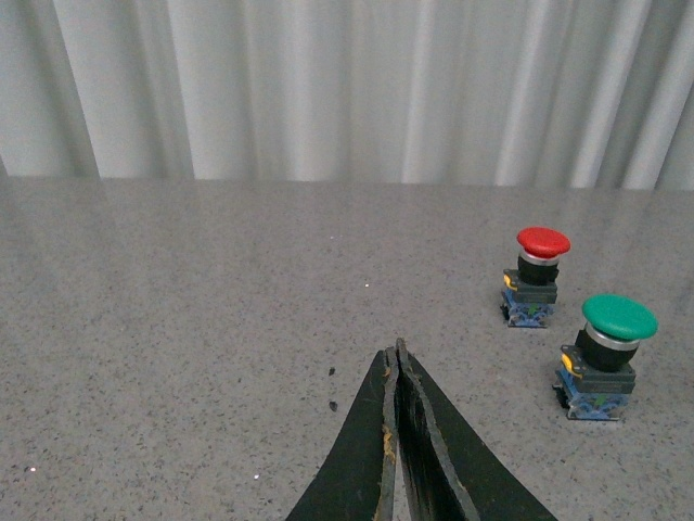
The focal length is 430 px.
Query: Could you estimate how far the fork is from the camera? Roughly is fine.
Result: I don't see the fork anywhere in the frame.
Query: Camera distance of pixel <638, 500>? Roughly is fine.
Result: 0.23 meters
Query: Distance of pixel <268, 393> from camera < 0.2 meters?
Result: no
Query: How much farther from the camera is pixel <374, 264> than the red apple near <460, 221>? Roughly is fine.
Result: No red apple in view, so I can't say.
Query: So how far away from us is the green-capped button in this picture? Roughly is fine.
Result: 0.24 meters
